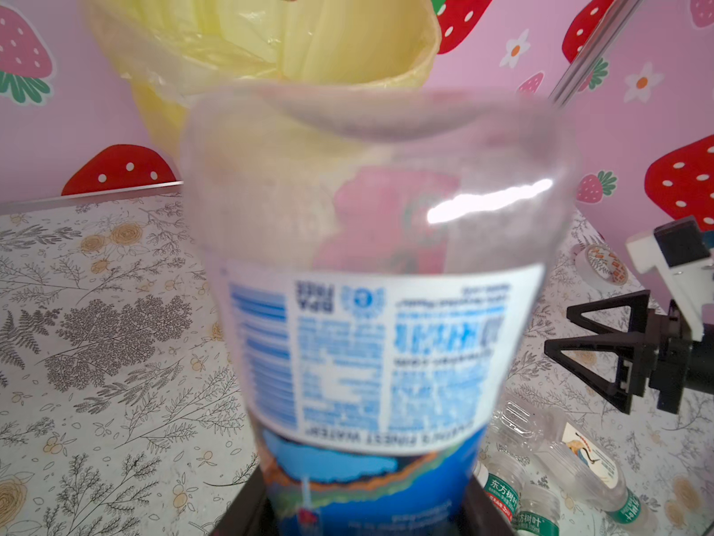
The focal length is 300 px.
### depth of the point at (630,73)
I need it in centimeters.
60.2 centimeters

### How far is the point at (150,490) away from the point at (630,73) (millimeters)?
1000 millimeters

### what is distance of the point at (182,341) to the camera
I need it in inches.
15.2 inches

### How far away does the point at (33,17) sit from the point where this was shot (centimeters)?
33.4 centimeters

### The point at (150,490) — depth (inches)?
12.0 inches

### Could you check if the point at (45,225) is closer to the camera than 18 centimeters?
No

